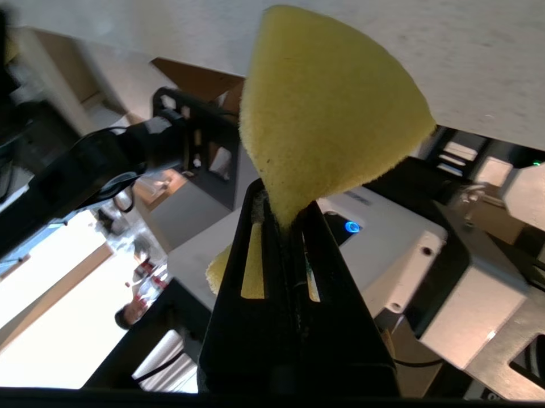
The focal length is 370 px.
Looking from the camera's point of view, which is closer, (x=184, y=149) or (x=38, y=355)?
(x=184, y=149)

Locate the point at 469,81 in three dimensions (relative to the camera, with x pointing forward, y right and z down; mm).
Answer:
(257, 133, -83)

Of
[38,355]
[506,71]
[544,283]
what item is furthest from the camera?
[38,355]

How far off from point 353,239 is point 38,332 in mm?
4026

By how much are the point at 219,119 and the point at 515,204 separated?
3.028 feet

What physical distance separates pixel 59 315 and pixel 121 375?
12.850 ft

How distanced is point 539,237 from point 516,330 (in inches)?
36.82

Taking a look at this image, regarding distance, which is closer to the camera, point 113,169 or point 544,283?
point 544,283

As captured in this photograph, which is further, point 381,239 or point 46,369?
point 46,369

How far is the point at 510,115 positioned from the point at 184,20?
0.355 metres

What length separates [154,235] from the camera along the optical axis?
62.64 inches

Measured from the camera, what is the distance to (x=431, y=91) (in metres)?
0.277

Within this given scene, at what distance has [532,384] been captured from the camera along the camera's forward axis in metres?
0.402

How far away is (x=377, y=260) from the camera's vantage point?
1.164 ft

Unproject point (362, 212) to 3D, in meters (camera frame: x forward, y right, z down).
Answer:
(0.410, 0.098, 0.010)

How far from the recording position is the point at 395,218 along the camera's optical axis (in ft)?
1.333

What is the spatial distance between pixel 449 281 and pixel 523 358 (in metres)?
0.104

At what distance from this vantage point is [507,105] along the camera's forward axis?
25.4cm

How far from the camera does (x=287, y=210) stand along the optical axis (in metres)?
0.110

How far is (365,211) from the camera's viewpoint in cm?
41.4

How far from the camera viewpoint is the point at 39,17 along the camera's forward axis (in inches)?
30.15

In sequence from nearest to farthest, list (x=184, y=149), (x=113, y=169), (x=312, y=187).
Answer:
(x=312, y=187) < (x=113, y=169) < (x=184, y=149)

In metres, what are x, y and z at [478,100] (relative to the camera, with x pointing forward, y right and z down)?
(0.262, 0.142, -0.072)
